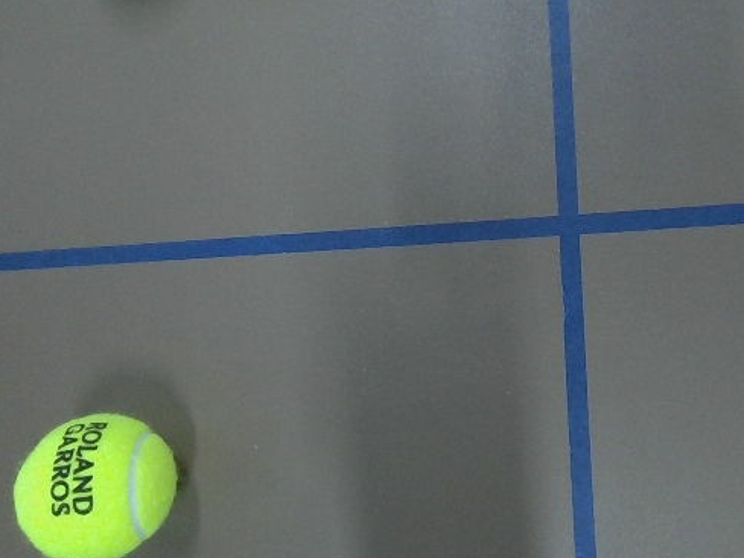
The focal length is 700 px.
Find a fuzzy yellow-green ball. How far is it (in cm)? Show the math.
Position in the image: (98, 485)
Edges: (43, 438), (144, 539)
Size in the image = √((144 − 43)² + (539 − 438)²) = 143 px
Actual size ≈ 6.6 cm
Depth = focal length × actual size / size in the image = 700 × 6.6 / 143 = 32.3 cm
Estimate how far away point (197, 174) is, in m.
0.379
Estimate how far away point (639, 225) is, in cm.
34.7
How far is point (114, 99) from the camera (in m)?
0.388
